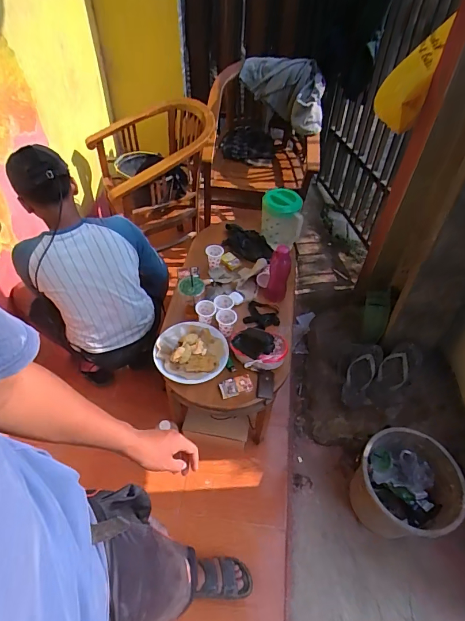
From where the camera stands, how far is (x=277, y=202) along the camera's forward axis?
1491 millimetres

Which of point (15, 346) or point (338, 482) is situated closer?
point (15, 346)

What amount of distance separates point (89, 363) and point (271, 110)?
69.11 inches

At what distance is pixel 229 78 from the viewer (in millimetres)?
2094

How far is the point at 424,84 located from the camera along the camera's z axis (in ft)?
4.555

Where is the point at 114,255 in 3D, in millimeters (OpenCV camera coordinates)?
(-406, -189, 1277)

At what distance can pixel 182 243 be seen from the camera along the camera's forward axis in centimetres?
211.5

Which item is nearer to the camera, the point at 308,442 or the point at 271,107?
the point at 308,442

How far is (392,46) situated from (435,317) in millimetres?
1479

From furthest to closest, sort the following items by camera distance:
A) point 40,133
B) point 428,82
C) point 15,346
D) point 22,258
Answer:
point 40,133 → point 428,82 → point 22,258 → point 15,346

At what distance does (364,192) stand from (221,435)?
5.462ft

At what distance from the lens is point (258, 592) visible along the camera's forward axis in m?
1.219

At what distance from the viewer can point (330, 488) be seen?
4.896ft

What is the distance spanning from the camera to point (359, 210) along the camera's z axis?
2330 millimetres

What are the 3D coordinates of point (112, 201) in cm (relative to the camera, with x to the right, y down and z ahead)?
(-51.7, -46.7, 160.0)

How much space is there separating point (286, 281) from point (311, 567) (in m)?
1.023

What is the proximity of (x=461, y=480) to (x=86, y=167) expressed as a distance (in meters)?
2.202

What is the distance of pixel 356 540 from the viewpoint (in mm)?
1374

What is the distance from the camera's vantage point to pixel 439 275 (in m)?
1.256

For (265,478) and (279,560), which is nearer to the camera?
(279,560)

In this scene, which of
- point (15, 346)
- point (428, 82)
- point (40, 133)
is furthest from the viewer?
point (40, 133)

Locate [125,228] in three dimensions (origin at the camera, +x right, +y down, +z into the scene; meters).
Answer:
(-0.389, -0.298, 1.348)

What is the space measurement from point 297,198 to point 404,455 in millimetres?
1058
